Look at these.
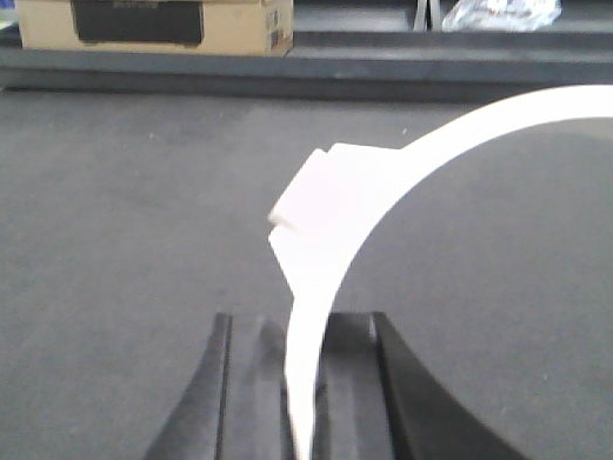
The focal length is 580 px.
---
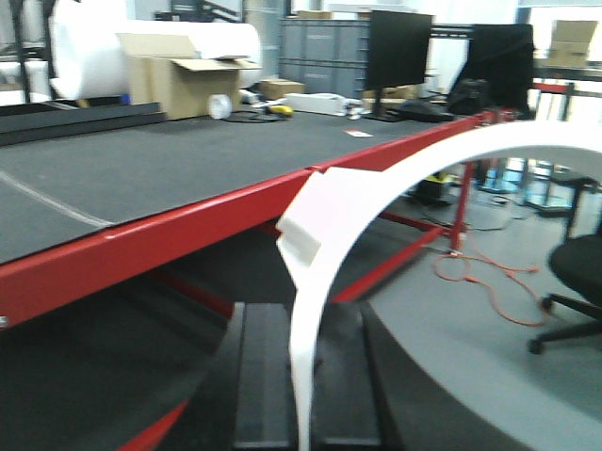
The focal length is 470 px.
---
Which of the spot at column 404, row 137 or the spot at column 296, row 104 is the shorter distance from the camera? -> The spot at column 404, row 137 is in front.
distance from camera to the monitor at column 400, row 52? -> About 194.1 cm from the camera.
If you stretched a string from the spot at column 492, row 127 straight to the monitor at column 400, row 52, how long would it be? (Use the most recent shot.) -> Somewhere around 199.8 cm.
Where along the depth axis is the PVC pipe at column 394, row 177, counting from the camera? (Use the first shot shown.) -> It's about 13.2 cm away.
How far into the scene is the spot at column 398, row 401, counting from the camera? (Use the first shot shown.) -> 8.6 cm.
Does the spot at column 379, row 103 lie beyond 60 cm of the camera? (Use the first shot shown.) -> yes
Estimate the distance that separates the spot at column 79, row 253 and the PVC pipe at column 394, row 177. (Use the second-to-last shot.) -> About 61.1 cm apart.
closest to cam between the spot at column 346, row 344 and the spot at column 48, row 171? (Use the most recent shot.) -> Closer: the spot at column 346, row 344
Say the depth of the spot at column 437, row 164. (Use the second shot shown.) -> The depth is 11.3 cm.
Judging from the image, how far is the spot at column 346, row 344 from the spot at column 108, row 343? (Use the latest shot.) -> approx 183.7 cm
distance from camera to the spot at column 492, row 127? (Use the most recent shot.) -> The depth is 10.9 cm.
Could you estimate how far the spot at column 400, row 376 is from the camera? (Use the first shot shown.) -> About 9.3 cm from the camera.
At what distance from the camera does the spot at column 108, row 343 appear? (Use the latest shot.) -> It's about 174.3 cm away.
